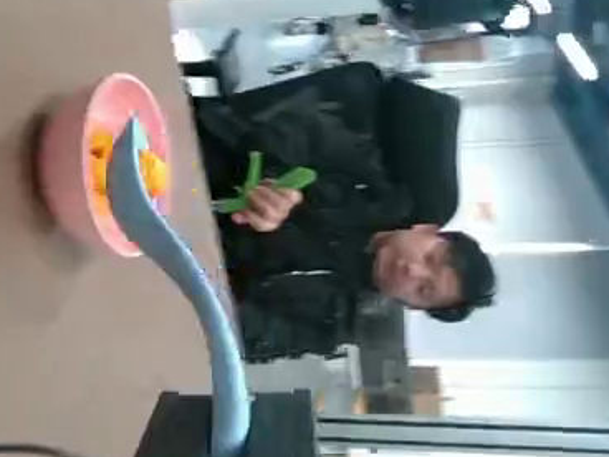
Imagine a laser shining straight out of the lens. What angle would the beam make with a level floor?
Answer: 10 deg
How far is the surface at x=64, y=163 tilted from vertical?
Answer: 23 deg
